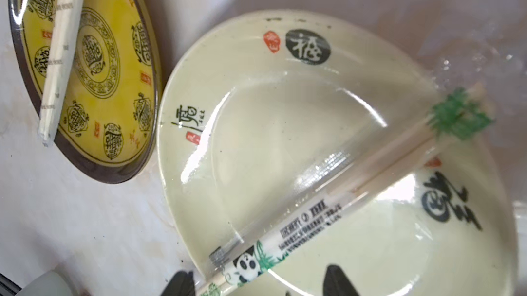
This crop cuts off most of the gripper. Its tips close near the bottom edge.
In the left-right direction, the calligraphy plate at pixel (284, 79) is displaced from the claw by 0.9 cm to the right.
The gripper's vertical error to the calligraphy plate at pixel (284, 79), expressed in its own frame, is 3.7 cm up.
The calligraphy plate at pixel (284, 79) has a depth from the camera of 13.1 cm.
